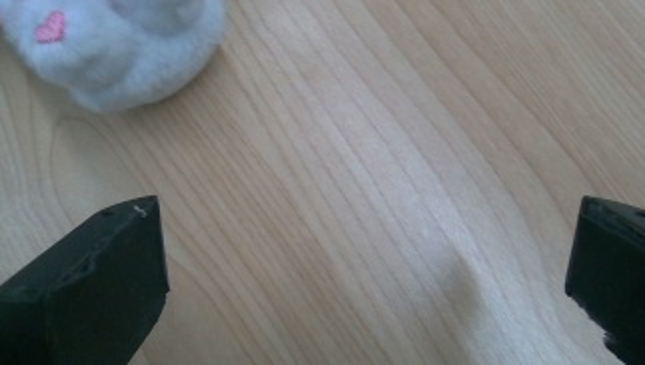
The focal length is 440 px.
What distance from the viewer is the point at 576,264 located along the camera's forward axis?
0.278ft

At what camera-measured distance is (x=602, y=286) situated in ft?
0.257

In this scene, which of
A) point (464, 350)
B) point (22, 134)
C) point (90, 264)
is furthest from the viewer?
point (22, 134)

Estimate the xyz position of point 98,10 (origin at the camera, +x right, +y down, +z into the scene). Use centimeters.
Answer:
(-5.7, -4.4, 11.1)

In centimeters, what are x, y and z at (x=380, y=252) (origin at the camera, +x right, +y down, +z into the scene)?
(1.8, 2.2, 13.4)

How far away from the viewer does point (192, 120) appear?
5.80 inches

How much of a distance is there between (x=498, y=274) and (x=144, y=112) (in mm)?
127

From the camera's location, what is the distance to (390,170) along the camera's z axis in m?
0.142

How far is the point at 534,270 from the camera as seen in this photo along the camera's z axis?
13.2cm

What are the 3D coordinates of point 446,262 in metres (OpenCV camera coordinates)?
(0.038, 0.025, 0.133)

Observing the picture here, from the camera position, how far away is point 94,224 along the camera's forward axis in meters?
0.074

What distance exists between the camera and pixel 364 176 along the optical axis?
141 mm

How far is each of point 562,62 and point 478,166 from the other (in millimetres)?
51

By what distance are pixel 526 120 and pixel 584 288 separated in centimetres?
7.7

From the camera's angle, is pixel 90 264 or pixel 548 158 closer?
pixel 90 264

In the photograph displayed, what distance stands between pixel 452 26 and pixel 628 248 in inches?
4.27

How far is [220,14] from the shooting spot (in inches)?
5.18

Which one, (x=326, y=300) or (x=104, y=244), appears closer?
(x=104, y=244)

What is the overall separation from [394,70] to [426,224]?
0.055 meters

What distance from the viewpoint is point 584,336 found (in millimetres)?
127

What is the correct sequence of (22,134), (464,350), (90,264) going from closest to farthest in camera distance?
1. (90,264)
2. (464,350)
3. (22,134)

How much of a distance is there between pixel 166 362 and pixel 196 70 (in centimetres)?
8.7

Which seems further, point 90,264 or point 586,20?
point 586,20
